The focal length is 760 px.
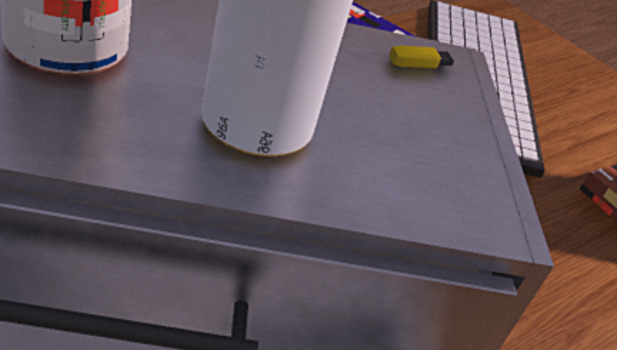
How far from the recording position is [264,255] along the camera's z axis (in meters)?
0.389

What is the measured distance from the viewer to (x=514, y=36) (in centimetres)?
109.8

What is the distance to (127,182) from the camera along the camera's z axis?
0.383 m

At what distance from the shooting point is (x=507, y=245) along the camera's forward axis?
41.6cm

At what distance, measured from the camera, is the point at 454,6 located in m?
1.130

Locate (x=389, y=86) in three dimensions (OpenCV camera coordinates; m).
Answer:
(0.053, -0.058, 0.516)

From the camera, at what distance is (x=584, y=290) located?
74.1cm

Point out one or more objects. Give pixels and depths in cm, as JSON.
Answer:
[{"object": "can", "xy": [280, 20], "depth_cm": 37.0}]

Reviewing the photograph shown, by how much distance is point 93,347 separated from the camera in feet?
1.771

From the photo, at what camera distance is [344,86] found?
0.503 m
